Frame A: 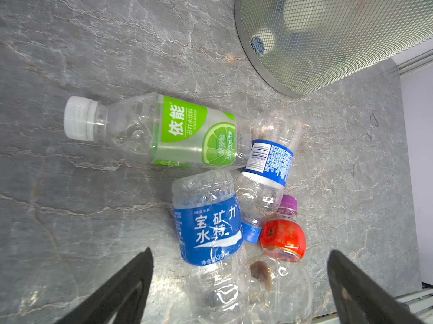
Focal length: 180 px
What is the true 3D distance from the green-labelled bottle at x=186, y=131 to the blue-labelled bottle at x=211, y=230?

Around 8.4 centimetres.

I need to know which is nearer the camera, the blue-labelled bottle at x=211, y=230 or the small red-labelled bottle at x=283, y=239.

That's the blue-labelled bottle.

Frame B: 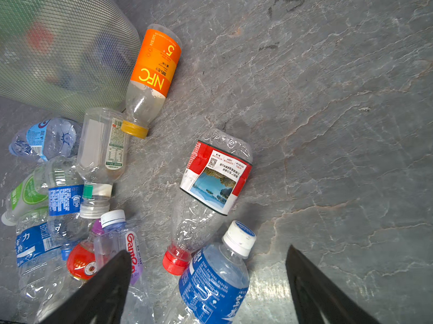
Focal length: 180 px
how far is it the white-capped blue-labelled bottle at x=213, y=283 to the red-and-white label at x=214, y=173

Somewhere around 10.3 centimetres.

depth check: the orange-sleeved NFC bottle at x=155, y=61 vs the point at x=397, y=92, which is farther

That's the orange-sleeved NFC bottle at x=155, y=61.

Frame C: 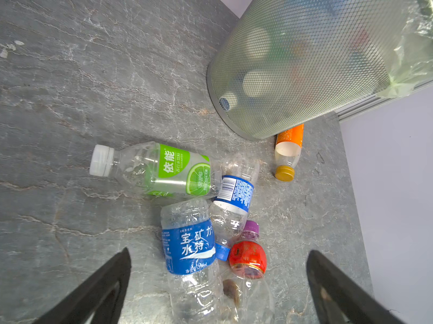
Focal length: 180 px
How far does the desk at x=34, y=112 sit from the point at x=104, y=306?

I'd say 22.7 centimetres.

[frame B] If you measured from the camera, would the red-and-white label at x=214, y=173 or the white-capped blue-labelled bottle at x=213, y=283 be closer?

Should be the white-capped blue-labelled bottle.

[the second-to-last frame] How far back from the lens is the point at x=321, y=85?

The depth is 23.2 centimetres.

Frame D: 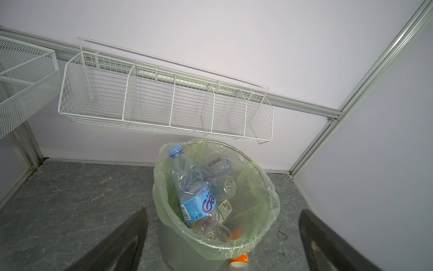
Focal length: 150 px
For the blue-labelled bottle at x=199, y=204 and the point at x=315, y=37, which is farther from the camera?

The point at x=315, y=37, it's more distant.

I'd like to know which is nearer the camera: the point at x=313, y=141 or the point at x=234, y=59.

The point at x=234, y=59 sits closer.

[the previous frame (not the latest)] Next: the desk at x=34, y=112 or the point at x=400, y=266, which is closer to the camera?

The desk at x=34, y=112 is the nearer one.

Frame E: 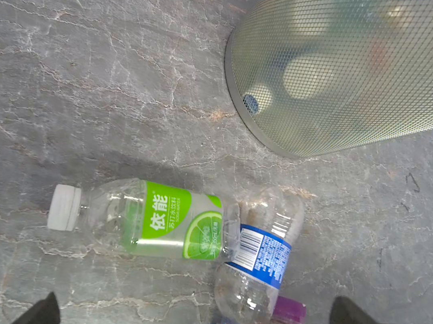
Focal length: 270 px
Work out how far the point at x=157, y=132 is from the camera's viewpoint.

Estimated at 29.1 centimetres.

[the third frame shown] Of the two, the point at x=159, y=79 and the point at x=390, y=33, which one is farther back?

It's the point at x=159, y=79.

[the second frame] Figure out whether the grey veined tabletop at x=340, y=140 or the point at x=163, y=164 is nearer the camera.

It looks like the grey veined tabletop at x=340, y=140 is nearer.

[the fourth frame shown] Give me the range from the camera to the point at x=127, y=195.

Estimated at 54.0 centimetres.

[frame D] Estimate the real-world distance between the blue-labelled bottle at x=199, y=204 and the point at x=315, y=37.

~60.1 centimetres

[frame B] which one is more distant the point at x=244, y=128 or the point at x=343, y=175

I'd go with the point at x=244, y=128.

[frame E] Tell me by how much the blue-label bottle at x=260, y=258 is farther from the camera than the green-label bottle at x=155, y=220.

5.2 centimetres farther.

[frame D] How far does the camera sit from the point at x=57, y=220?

About 43.4 centimetres.

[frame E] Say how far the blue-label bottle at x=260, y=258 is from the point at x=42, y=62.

They're about 27.0 centimetres apart.

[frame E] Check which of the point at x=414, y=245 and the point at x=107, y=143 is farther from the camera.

I'd go with the point at x=414, y=245.

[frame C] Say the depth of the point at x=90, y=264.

Close to 19.8 centimetres.

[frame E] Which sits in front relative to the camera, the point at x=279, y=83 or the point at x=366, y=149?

The point at x=279, y=83 is closer.

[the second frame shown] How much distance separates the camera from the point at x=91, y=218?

Approximately 27.3 centimetres.

